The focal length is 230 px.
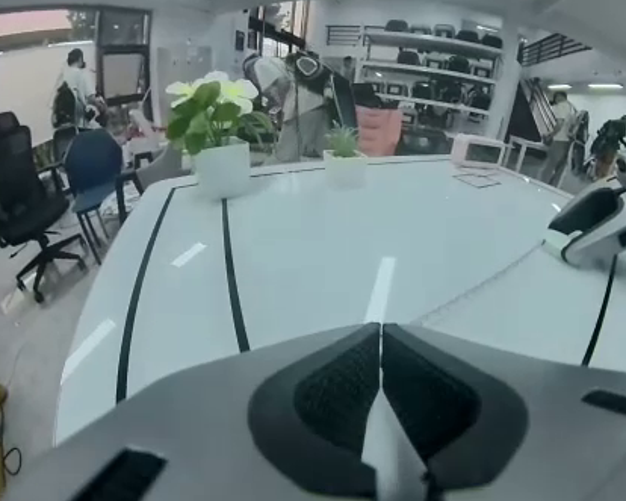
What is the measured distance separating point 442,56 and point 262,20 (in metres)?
3.917

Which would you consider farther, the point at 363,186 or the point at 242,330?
the point at 363,186

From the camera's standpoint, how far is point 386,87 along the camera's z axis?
264.1 cm

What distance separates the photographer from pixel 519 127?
2.446 meters

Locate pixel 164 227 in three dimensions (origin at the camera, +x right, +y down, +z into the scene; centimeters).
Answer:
(-16.7, -2.1, 24.8)

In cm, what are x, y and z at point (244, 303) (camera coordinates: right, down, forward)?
(-4.9, 3.7, 16.6)

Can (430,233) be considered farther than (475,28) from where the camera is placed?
No

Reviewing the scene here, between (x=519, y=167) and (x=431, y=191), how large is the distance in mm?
3371

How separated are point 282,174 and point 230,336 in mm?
289

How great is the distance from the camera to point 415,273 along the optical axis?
17.7 centimetres

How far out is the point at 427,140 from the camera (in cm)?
252.3

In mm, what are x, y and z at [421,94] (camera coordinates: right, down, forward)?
(1400, -2161, 2452)

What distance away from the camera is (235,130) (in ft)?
0.815

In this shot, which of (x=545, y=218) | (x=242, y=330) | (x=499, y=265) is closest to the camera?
(x=242, y=330)

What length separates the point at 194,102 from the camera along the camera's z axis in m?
0.207

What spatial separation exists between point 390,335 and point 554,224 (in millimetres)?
272

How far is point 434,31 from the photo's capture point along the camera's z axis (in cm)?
188.0

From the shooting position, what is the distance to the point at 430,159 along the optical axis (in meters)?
0.476

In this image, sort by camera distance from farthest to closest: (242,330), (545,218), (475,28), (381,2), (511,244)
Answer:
(381,2)
(475,28)
(545,218)
(511,244)
(242,330)

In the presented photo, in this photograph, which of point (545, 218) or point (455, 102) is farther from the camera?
point (455, 102)

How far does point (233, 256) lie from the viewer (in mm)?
208

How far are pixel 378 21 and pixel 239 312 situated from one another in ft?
14.773

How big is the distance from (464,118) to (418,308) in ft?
11.707
